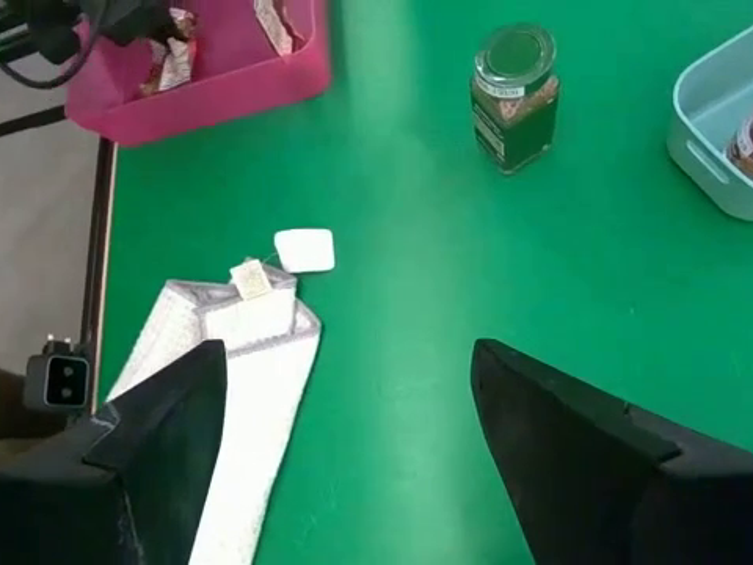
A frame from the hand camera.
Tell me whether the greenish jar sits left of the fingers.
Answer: No
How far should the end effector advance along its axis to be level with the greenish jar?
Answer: 8.6 in
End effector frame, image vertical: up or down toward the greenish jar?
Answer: Up
